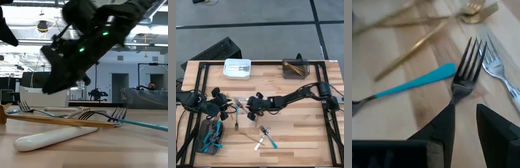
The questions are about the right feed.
Compared with the jaws, is the white-handled fork at <519, 101> on the left or the right?
=> right
The white-handled fork at <519, 101>: how far in front of the fingers, along the direction the hand points? Give it in centimeters. Roughly is fine.
=> 4
How far is the plain silver fork at <466, 70> from the end effector fingertips? Give it in centimeters. Roughly is fine.
=> 8
Ignoring left-right and up-down, how far ahead of the fingers along the gripper's pointing direction is the blue-handled fork at <414, 82>? Give it in centimeters. Roughly is fine.
=> 7
How much lateral travel brings the tool tip in line with the blue-handled fork at <414, 82>? Give it in centimeters. Roughly is fine.
=> 5 left
